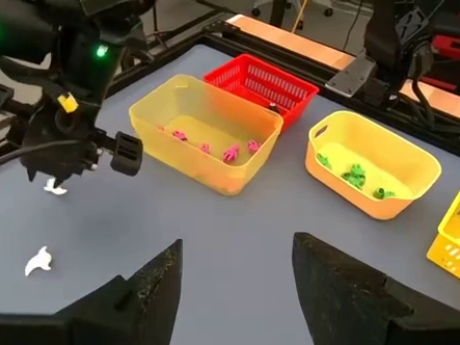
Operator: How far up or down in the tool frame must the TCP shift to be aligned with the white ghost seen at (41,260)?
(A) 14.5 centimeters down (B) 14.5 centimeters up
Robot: A
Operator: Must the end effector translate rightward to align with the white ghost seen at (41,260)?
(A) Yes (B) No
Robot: B
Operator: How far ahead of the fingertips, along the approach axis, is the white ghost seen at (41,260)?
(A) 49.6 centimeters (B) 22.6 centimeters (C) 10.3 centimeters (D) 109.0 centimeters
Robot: B
